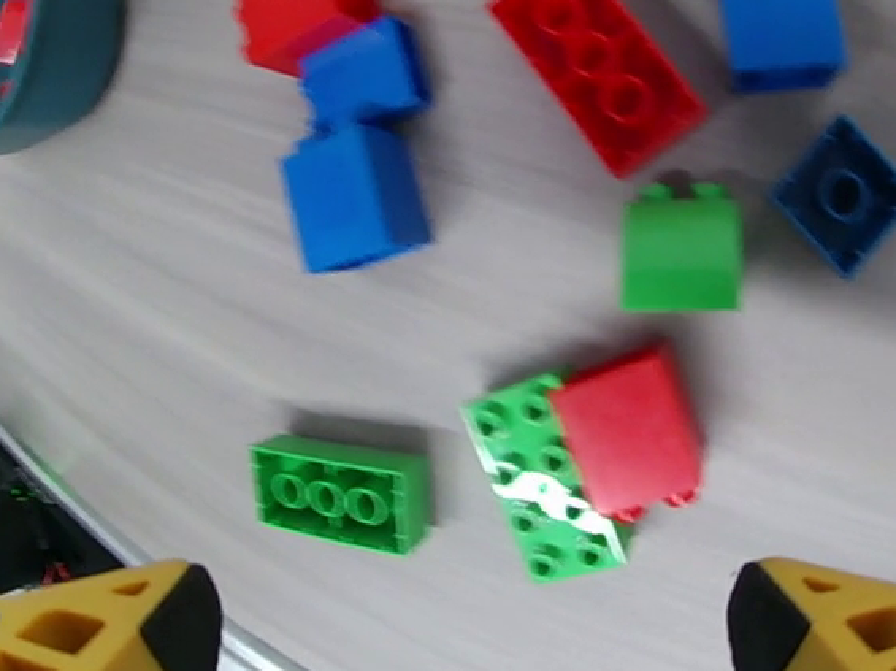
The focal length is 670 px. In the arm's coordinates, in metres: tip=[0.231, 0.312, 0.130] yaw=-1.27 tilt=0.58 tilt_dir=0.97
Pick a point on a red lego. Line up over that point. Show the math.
Red lego: pixel (633, 435)
Where the gripper would land: (621, 451)
Gap right in the image ≈ 0.003 m
Gap up in the image ≈ 0.004 m
Image right, in the arm's axes = (cos(yaw), sin(yaw)) = (cos(-1.27), sin(-1.27)) = (0.296, -0.955)
Image up, in the arm's axes = (-sin(yaw), cos(yaw)) = (0.955, 0.296)
Move = gap right × image right + gap up × image up = 0.003 × (0.296, -0.955) + 0.004 × (0.955, 0.296) = (0.005, -0.002) m
New position = tip + move = (0.231, 0.312) + (0.005, -0.002) = (0.236, 0.310) m
Distance to move = √(0.005² + (-0.002)²) = 0.005 m
Already lined up (within 0.02 m)? 0.005 < 0.02, so yes
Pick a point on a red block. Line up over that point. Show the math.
Red block: pixel (616, 83)
Where the gripper would land: (621, 451)
Gap right in the image ≈ -0.002 m
Gap up in the image ≈ 0.098 m
Image right, in the arm's axes = (cos(yaw), sin(yaw)) = (cos(-1.27), sin(-1.27)) = (0.296, -0.955)
Image up, in the arm's axes = (-sin(yaw), cos(yaw)) = (0.955, 0.296)
Move = gap right × image right + gap up × image up = -0.002 × (0.296, -0.955) + 0.098 × (0.955, 0.296) = (0.093, 0.031) m
New position = tip + move = (0.231, 0.312) + (0.093, 0.031) = (0.324, 0.343) m
Distance to move = √(0.093² + 0.031²) = 0.098 m
Already lined up (within 0.02 m)? 0.098 ≥ 0.02, so no
